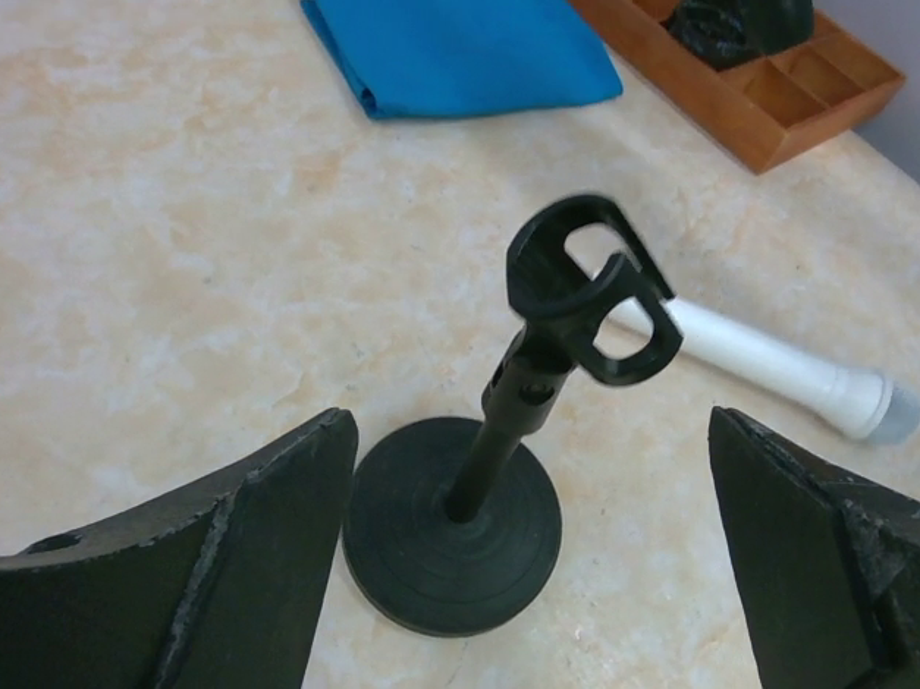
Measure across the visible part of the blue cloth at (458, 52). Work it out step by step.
Actual size ≈ 24.7 cm
Edge pixels: (329, 52), (605, 52)
Size in pixels = 605 − 329 = 276 px
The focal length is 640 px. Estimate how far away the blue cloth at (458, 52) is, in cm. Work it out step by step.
Distance from the camera = focal length × actual size ÷ size in pixels = 640 × 24.7 ÷ 276 = 57.3 cm
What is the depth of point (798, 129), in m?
0.56
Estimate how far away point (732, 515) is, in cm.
13.5
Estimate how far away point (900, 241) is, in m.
0.59
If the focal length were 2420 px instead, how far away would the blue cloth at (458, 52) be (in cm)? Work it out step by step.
Distance from the camera = focal length × actual size ÷ size in pixels = 2420 × 24.7 ÷ 276 = 216.6 cm
